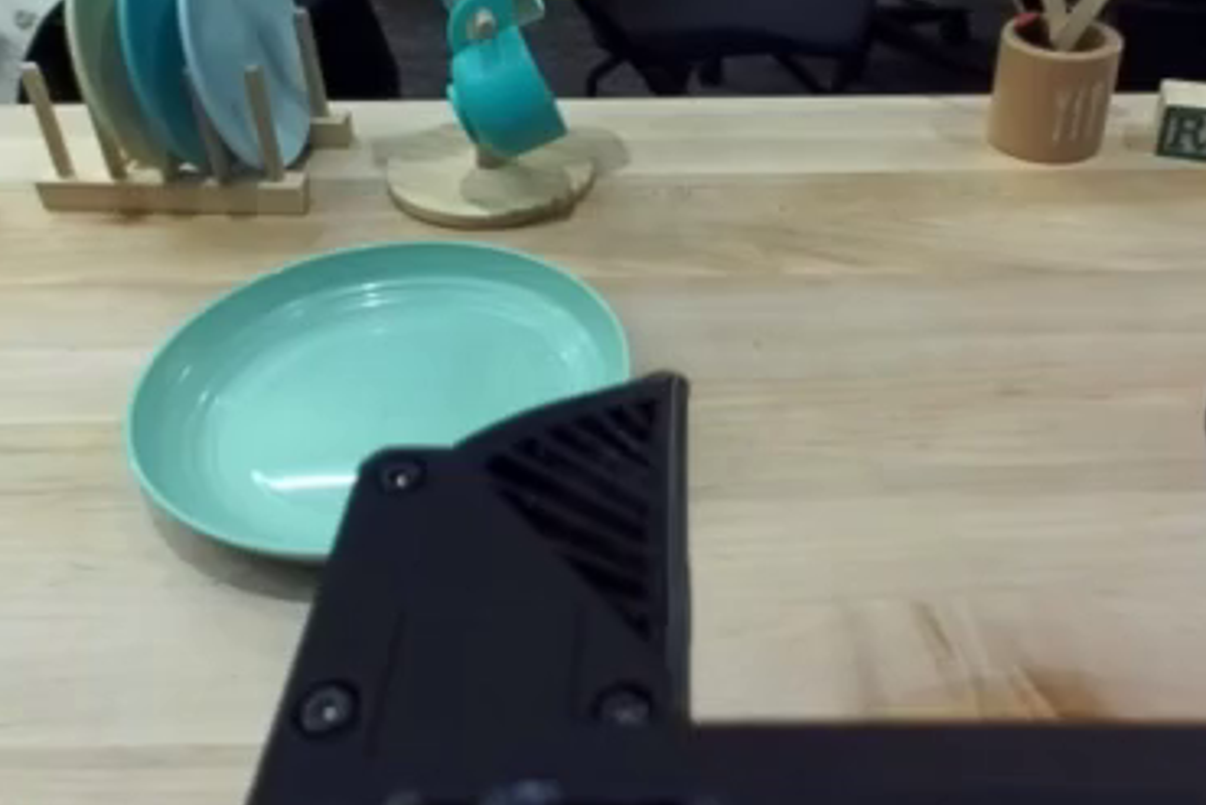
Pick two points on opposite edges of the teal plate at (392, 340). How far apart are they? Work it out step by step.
Real size: about 17.1 cm
Opposite edges: (155, 497), (548, 264)
Size in the image = sqrt((548 - 155)^2 + (497 - 264)^2) = 457 px
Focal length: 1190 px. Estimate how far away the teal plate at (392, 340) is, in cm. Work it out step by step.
Distance from the camera = focal length * real size / size in the image = 1190 * 17.1 / 457 = 44.5 cm
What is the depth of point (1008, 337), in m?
0.49
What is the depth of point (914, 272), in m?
0.53
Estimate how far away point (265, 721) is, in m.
0.34
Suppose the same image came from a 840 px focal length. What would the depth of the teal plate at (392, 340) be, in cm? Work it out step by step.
Distance from the camera = focal length * real size / size in the image = 840 * 17.1 / 457 = 31.4 cm
